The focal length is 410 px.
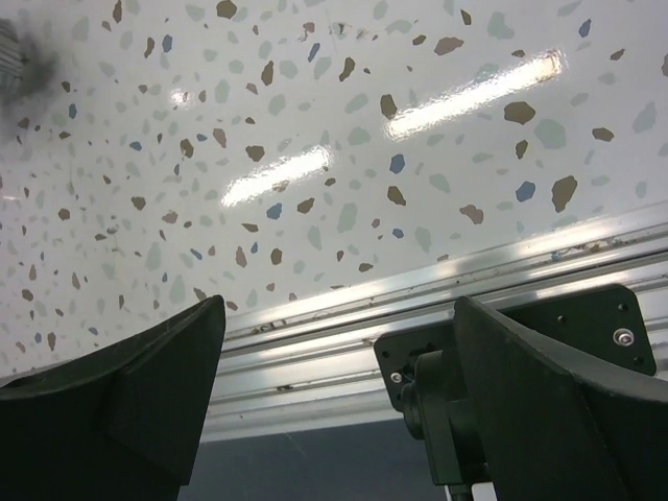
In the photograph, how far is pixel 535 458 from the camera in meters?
0.086

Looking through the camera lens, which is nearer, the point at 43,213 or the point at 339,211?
the point at 339,211

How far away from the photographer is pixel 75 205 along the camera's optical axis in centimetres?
46.7

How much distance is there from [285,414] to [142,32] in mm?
403

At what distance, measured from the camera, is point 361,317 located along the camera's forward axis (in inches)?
14.75

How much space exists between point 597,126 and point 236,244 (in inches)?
12.45

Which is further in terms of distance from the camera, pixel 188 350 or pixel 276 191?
pixel 276 191

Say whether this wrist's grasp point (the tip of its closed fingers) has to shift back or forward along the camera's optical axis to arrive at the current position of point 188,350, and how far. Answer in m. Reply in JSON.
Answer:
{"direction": "back", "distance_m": 0.037}

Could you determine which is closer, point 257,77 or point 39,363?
point 257,77

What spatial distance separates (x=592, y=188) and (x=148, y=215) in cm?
41.0

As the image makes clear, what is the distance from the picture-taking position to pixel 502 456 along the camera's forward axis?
0.343 feet

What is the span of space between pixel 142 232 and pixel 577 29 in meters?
0.430

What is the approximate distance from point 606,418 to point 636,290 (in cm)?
28.6

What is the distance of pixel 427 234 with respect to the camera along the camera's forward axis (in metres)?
0.338

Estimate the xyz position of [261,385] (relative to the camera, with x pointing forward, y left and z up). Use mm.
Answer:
(419, 83, -132)

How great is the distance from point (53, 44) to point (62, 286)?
27.5cm

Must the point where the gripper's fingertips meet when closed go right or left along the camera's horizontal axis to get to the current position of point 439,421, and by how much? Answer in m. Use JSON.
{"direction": "right", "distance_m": 0.051}

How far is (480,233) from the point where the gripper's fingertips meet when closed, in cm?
20.9

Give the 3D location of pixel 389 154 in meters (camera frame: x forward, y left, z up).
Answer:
(0.337, -0.039, 0.084)

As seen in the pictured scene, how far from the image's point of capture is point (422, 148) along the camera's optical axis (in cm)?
32.7

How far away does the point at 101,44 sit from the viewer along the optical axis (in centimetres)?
41.5

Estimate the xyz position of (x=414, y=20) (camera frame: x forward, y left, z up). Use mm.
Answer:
(313, -56, 182)

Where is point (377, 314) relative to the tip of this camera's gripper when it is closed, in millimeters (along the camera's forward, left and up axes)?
(219, -33, -34)

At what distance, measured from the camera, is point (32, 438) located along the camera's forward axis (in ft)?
0.186

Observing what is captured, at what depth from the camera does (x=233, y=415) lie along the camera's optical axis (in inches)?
17.20

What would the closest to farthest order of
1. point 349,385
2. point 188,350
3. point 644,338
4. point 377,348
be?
point 188,350
point 644,338
point 377,348
point 349,385

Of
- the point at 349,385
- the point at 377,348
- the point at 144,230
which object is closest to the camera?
the point at 377,348
